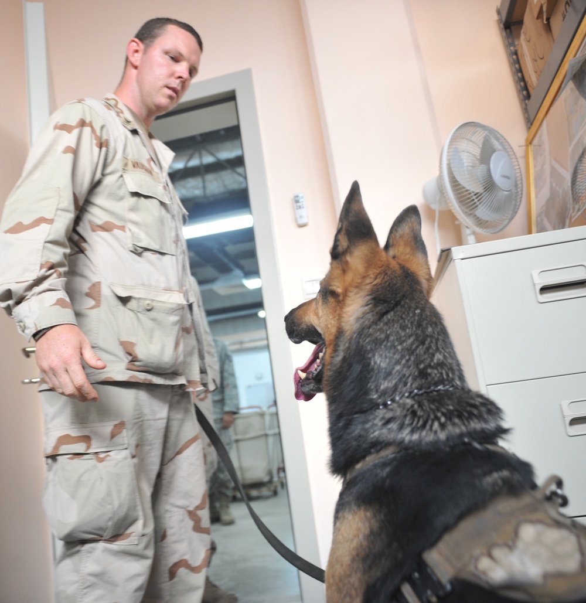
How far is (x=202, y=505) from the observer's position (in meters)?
1.34

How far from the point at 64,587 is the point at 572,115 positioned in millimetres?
2043

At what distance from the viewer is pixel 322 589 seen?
205 cm

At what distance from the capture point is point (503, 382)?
132 centimetres

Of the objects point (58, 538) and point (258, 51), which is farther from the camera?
point (258, 51)

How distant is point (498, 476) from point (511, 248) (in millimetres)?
852

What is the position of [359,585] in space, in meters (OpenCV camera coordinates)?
(0.11, 0.45, 0.74)

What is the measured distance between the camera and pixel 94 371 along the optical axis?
43.0 inches

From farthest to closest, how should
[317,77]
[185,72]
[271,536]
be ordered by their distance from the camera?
[317,77] → [185,72] → [271,536]

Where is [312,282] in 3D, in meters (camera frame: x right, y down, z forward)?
(0.10, -0.10, 2.34)

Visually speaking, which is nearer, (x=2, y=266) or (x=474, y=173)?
(x=2, y=266)

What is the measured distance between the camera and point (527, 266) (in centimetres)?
136

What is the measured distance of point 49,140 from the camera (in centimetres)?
116

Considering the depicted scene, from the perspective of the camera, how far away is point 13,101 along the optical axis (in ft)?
7.83

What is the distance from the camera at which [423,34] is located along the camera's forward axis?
2.48m

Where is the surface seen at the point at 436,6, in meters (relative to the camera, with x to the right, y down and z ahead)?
(0.76, -1.58, 2.50)

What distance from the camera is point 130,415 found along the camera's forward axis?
1.12 metres

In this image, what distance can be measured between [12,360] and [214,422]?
74.6 inches

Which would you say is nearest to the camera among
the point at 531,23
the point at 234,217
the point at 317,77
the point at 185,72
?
the point at 185,72

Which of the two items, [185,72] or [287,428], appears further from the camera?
[287,428]

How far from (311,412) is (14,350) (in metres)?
1.39

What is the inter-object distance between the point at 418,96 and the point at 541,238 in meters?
1.22

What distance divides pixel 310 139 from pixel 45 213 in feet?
5.71
